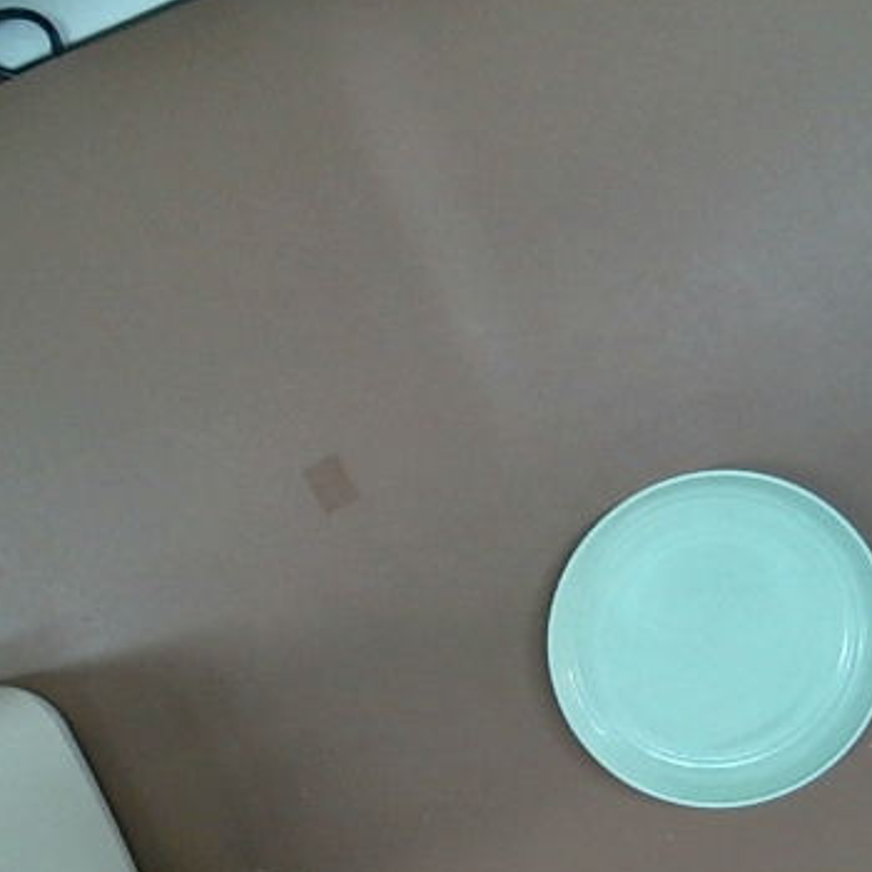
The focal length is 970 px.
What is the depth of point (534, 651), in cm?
58.8
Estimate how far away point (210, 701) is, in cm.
60.2
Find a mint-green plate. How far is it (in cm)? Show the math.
Position in the image: (723, 606)
Endpoints: (721, 472), (721, 805)
Size in the image = 805 - 472 = 333 px
Actual size ~ 19.9 cm
Depth = focal length * actual size / size in the image = 970 * 19.9 / 333 = 58.0 cm
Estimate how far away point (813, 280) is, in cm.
55.0
